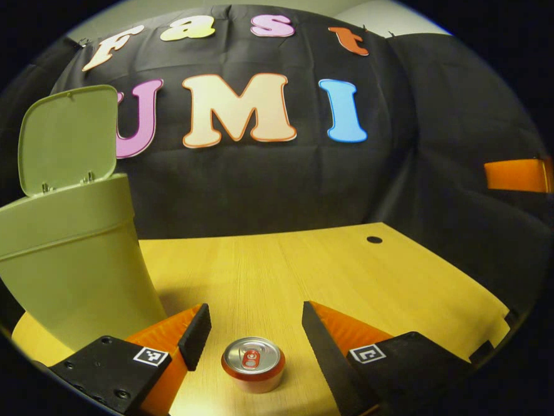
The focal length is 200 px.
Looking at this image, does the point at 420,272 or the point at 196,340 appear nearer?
the point at 196,340

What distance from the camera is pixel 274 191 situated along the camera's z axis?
2.099ft

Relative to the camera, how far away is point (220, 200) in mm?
611

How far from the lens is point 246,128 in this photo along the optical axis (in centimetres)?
55.8

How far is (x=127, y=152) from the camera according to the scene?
48.9cm

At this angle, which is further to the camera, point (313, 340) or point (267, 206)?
point (267, 206)

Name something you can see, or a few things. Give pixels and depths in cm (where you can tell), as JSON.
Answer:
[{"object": "wooden desk", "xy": [308, 270], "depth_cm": 44.5}, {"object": "green garbage bin", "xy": [66, 257]}, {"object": "red pop can", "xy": [253, 364]}]

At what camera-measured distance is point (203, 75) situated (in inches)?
18.52

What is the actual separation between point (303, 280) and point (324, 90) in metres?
0.659

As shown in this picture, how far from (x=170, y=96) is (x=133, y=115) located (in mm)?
142

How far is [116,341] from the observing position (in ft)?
0.165

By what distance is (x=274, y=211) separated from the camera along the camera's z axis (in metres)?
0.662

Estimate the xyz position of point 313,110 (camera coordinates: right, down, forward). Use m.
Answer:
(0.127, -0.362, 0.583)

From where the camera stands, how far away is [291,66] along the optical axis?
0.525 m

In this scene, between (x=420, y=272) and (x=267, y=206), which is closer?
(x=420, y=272)

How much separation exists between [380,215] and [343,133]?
0.362 m

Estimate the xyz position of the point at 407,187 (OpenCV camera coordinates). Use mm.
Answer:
(493, -93, 636)
